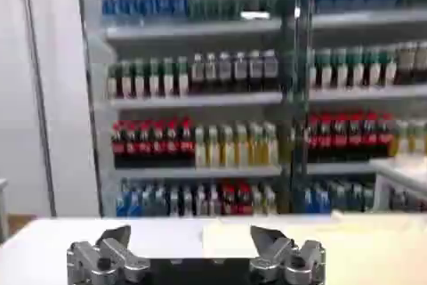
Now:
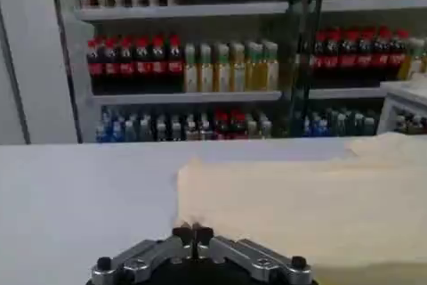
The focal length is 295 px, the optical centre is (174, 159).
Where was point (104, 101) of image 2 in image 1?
[124, 174]
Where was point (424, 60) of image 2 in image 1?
[411, 139]
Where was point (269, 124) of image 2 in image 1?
[273, 195]
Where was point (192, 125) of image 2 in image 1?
[202, 196]
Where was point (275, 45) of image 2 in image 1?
[273, 128]
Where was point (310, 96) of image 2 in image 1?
[309, 171]
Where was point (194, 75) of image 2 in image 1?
[203, 153]
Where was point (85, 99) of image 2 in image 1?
[108, 173]
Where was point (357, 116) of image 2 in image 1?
[355, 188]
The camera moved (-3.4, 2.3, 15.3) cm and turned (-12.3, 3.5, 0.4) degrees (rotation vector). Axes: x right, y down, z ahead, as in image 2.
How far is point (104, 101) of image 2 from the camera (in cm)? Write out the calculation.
Same point in image 1: (124, 174)
Lens distortion: small
With the camera's turn undone = (124, 174) rotated by (12.3, -3.5, -0.4) degrees = (104, 110)
Shift in y = 110 - 101 = 9 px, too small to triangulate
Depth: about 133.5 cm
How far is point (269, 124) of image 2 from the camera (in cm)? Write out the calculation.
Same point in image 1: (273, 195)
Lens distortion: small
With the camera's turn undone = (273, 195) rotated by (12.3, -3.5, -0.4) degrees = (253, 131)
Shift in x = 253 - 269 = -16 px
Pixels from centre = 253 - 174 = 79 px
Depth = (focal length * move right - pixels from centre * move ahead) / shift = (295 * (-3.4) - 79 * 15.3) / (-16) = (-1003 - 1208.7) / (-16) = -2211.7 / (-16) = 138.2 cm
